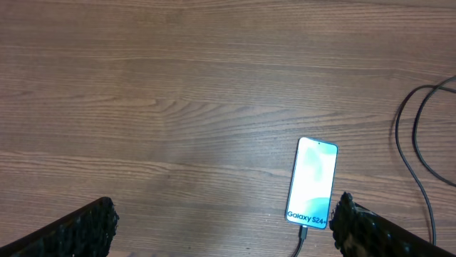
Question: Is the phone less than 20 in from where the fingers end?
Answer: yes

